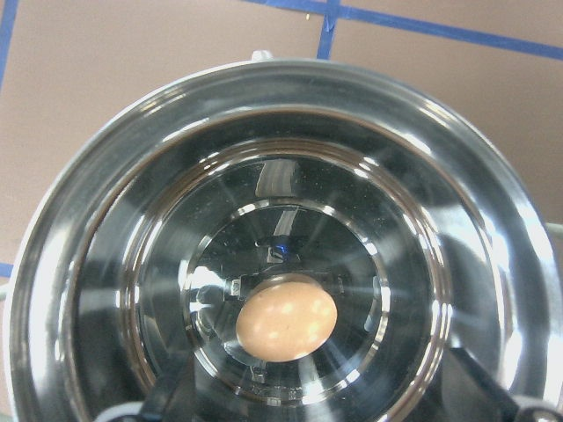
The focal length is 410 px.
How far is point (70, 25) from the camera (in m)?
0.31
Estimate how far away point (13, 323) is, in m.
0.17
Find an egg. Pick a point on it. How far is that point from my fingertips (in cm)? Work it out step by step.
Where the fingertips would meet: pixel (315, 358), depth ≈ 16.0 cm
Egg: pixel (285, 317), depth ≈ 23.0 cm
Ahead = object depth - fingertip depth = 23.0 - 16.0 = 7.0 cm
Right of the fingertips ≈ -1.2 cm
Down from the fingertips ≈ 0.2 cm
Distance = sqrt(ahead^2 + right^2 + down^2) = sqrt(7.0^2 + (-1.2)^2 + 0.2^2) = 7.1 cm
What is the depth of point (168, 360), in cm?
24.7
